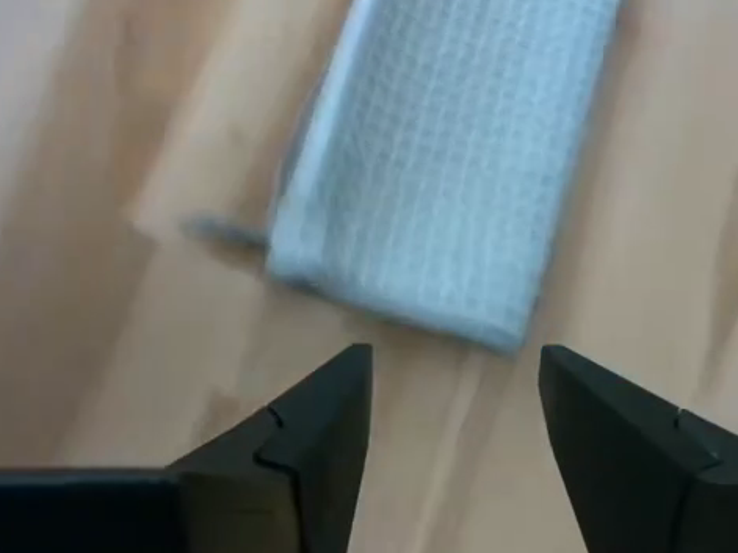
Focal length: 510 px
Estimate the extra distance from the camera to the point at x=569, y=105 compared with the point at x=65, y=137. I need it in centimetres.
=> 4.1 centimetres
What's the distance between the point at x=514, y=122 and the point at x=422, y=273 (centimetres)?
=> 7.6 centimetres
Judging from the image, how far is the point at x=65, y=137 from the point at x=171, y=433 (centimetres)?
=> 10.1 centimetres
